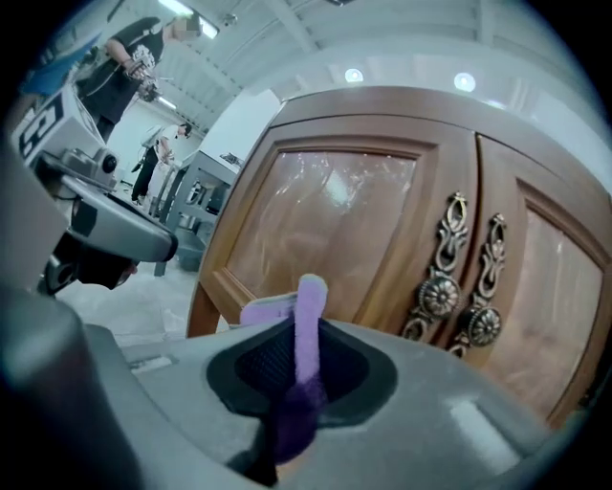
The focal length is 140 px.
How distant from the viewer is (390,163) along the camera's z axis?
0.11 m

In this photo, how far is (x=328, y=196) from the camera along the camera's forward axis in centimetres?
13.2

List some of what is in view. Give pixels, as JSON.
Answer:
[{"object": "dark shirt", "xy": [120, 68]}]

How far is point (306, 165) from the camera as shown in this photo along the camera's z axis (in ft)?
0.51

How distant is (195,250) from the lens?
2.725 ft

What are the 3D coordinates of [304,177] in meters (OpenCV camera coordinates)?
(-0.003, -0.077, 0.152)

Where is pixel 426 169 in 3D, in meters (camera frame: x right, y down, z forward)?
(0.096, -0.061, 0.088)

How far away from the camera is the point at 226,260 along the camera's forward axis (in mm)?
187

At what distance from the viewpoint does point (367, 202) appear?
4.43 inches

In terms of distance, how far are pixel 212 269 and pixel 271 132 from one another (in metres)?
0.23

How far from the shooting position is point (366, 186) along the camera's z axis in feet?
0.38

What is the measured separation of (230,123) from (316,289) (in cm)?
342.4

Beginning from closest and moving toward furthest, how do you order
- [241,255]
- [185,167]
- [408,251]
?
1. [408,251]
2. [241,255]
3. [185,167]

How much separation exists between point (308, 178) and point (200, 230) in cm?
155.6

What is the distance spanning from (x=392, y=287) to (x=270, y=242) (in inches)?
4.88

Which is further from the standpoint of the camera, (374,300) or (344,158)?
(344,158)

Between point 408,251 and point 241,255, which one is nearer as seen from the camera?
point 408,251

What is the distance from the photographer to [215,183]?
0.89 metres
